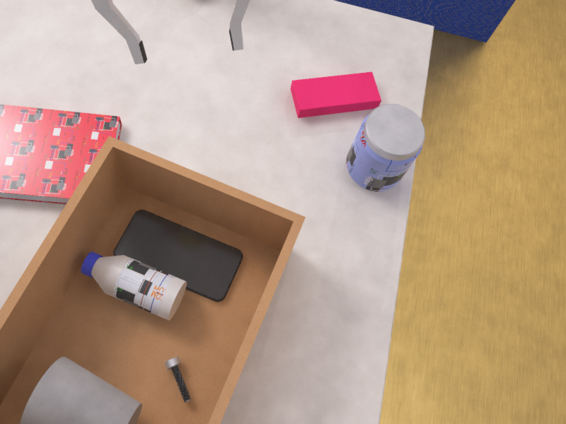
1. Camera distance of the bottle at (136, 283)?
67.0 cm.
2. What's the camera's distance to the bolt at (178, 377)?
67.0 cm.
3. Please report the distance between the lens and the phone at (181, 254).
73.6 cm.
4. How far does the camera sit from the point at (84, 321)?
69.7 cm.
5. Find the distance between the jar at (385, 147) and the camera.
72.1 cm.
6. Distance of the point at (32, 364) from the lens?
67.0 cm.
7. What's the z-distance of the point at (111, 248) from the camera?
73.6 cm.
